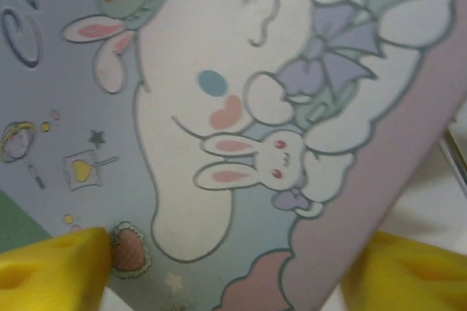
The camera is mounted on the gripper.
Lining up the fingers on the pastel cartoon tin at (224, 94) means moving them 0.0 in right and 1.9 in up.
